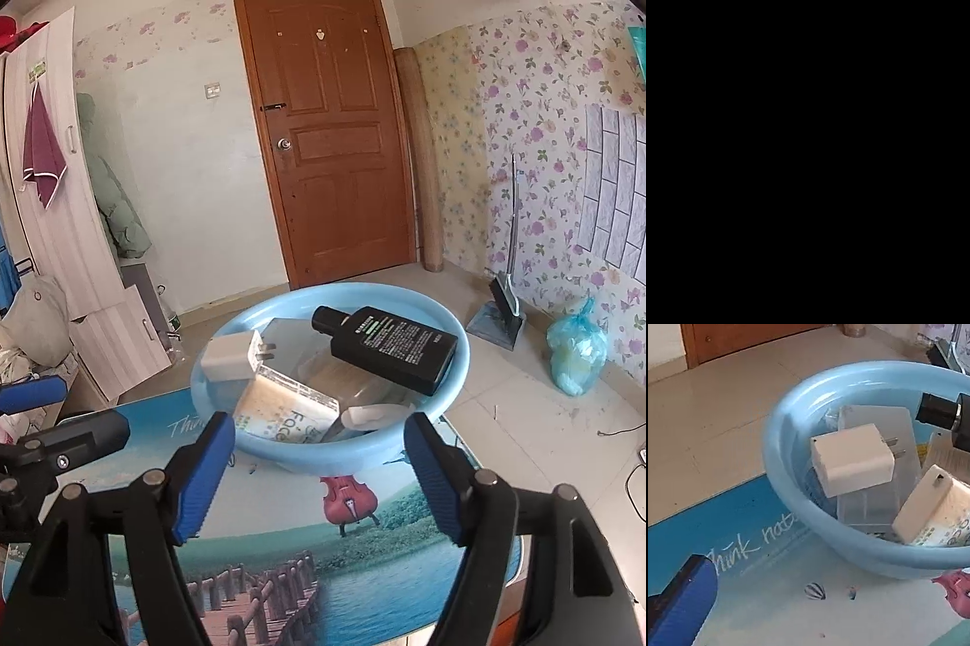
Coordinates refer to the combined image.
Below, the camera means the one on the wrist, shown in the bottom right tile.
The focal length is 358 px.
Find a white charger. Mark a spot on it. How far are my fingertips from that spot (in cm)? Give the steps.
Where the fingertips would meet: at (851, 552), depth ≈ 13.1 cm
White charger: at (853, 461), depth ≈ 21.9 cm
Ahead = object depth − fingertip depth = 21.9 − 13.1 = 8.8 cm
Right of the fingertips ≈ 0.1 cm
Down from the fingertips ≈ -3.3 cm
Straight-line distance = √(ahead² + right² + down²) = √(8.8² + 0.1² + (-3.3)²) = 9.4 cm
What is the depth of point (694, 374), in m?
1.55
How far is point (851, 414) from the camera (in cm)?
29.1
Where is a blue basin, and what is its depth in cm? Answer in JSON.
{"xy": [911, 553], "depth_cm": 20.0}
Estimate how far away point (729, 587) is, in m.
0.27
